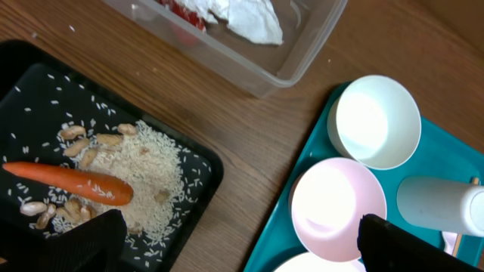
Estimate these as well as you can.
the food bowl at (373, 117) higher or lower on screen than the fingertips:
higher
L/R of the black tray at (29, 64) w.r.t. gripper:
left
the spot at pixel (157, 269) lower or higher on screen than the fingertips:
lower
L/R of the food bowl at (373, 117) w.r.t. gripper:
right
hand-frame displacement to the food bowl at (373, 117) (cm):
19.0 to the right, 5.9 down, 26.1 forward
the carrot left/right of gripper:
left
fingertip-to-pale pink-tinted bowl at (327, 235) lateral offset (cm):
11.1 to the right
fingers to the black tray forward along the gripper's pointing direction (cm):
22.2
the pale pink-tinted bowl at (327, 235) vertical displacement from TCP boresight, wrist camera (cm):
18.6 down
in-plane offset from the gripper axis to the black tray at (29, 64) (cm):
25.1 to the left, 2.3 up
